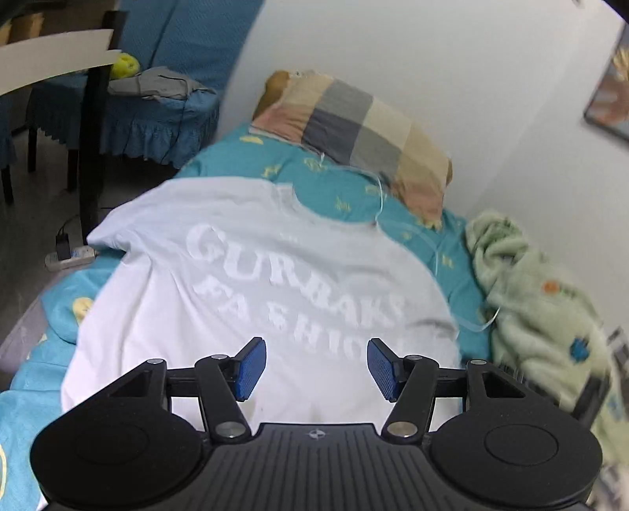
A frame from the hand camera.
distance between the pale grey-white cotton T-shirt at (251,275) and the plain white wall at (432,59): 117.0 centimetres
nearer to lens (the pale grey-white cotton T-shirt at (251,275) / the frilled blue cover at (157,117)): The pale grey-white cotton T-shirt
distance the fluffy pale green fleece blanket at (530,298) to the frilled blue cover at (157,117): 111.1 centimetres
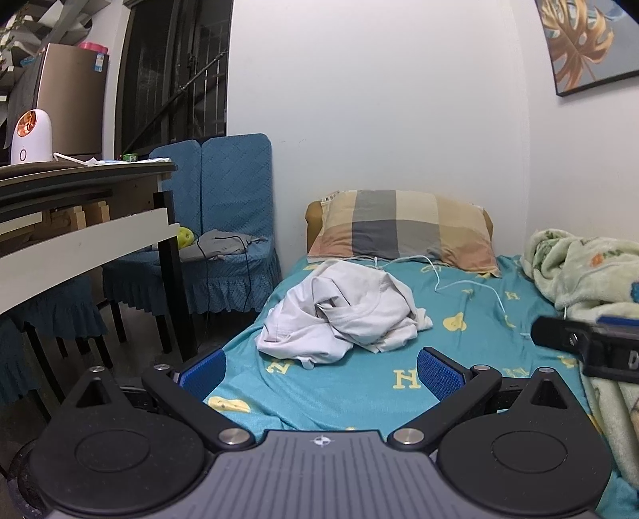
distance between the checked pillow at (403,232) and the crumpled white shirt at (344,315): 69.0 centimetres
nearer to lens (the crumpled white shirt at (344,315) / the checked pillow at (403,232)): The crumpled white shirt
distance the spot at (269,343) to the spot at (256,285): 66.5 centimetres
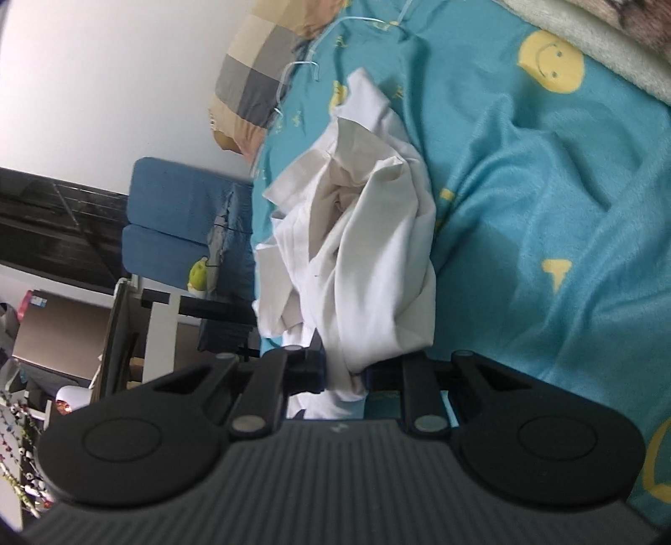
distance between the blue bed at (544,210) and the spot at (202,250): 156.2 centimetres
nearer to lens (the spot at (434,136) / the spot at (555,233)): The spot at (555,233)
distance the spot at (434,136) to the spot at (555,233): 16.0 centimetres
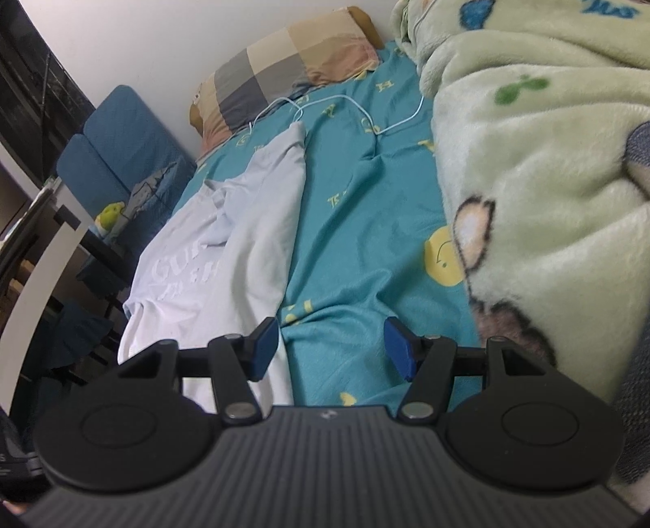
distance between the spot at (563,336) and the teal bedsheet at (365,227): 28.1 centimetres
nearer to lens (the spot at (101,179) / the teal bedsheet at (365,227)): The teal bedsheet at (365,227)
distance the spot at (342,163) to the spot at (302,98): 47.9 centimetres
